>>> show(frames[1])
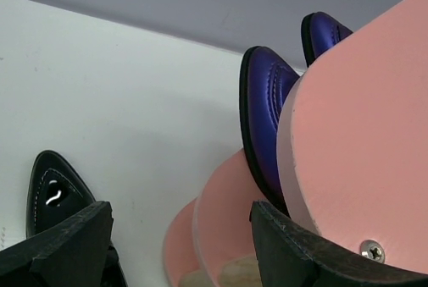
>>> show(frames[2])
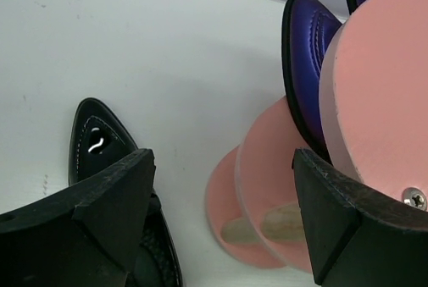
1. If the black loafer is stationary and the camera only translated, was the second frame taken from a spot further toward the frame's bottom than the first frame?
yes
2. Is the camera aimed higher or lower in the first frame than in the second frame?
higher
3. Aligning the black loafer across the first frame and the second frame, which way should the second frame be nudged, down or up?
down
